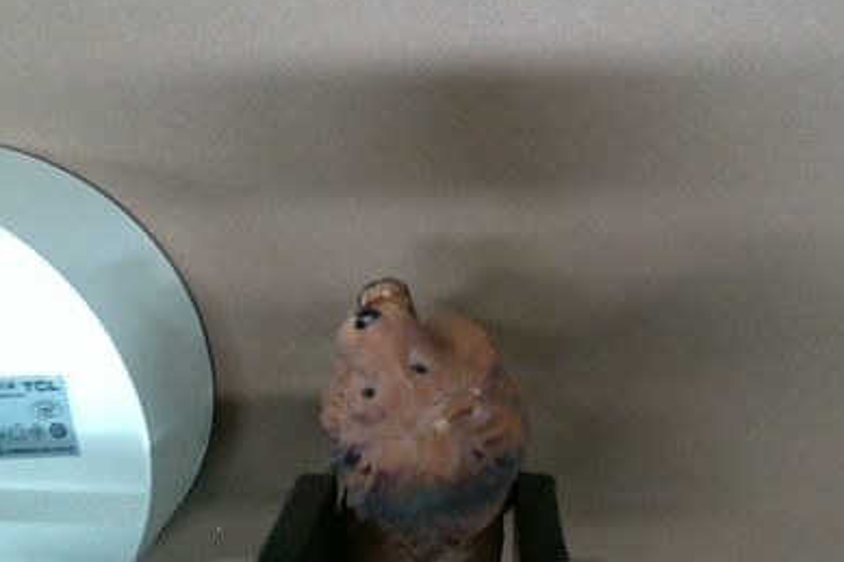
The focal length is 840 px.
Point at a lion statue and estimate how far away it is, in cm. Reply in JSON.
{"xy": [422, 469], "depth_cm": 12.6}
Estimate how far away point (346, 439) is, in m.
0.13
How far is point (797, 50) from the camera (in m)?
0.18
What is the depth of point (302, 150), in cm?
19.0
